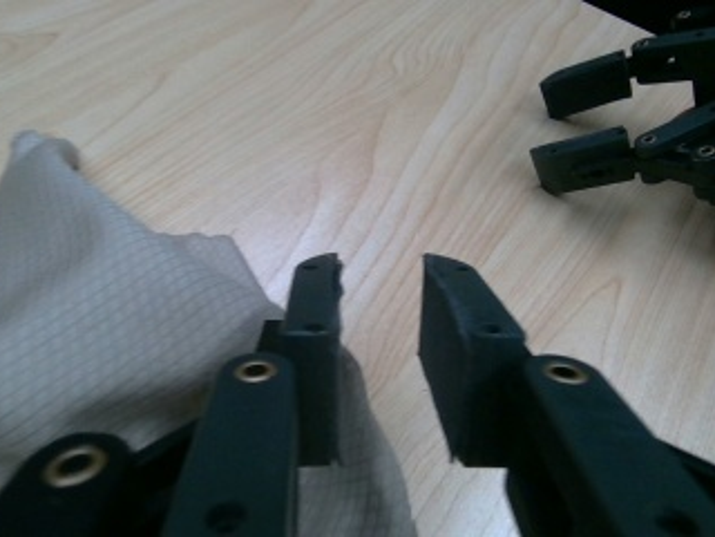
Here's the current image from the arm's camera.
1. whats closer to the camera the spot at pixel <401, 72> or the beige knit cloth seen at <70, 303>
Reply in plain English.
The nearer to the camera, of the spot at pixel <401, 72> and the beige knit cloth seen at <70, 303>, is the beige knit cloth seen at <70, 303>.
2. If you measured straight from the spot at pixel <553, 204> to the beige knit cloth seen at <70, 303> with a ruler, what would you get, in cm? Reply in plain English.
The straight-line distance between the spot at pixel <553, 204> and the beige knit cloth seen at <70, 303> is 20.4 centimeters.
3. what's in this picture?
a black gripper is over a crumpled grey cloth on a light wood-grain surface, with another black gripper at the upper right.
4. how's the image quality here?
a bit soft and grainy
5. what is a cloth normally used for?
it's normally used for wiping or drying things.
